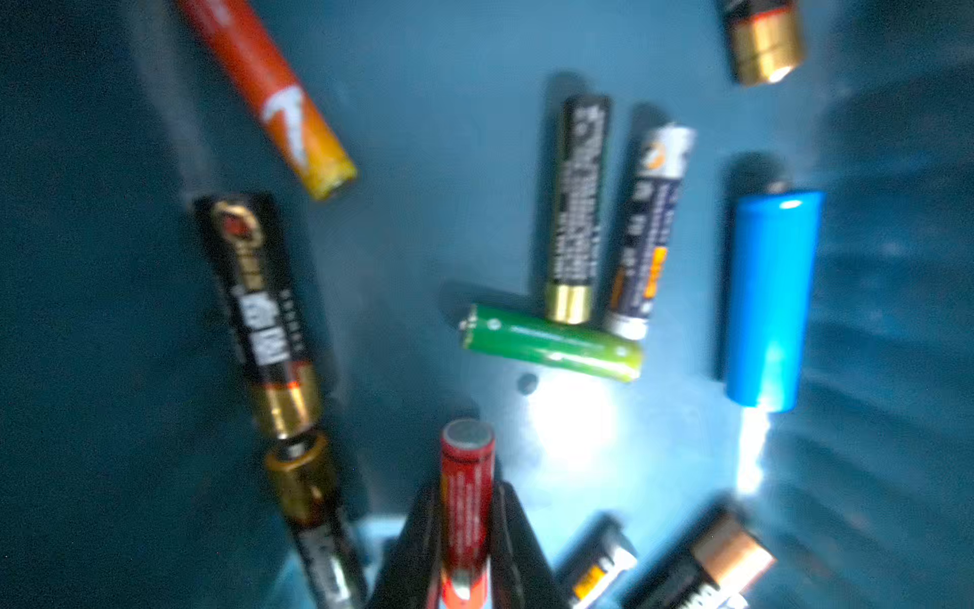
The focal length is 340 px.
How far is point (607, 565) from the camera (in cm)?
9.7
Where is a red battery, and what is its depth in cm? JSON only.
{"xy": [464, 440], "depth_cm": 7.9}
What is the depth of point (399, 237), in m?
0.078
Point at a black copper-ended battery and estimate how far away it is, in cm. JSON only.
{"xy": [238, 223], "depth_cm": 6.8}
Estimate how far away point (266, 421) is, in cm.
7.8
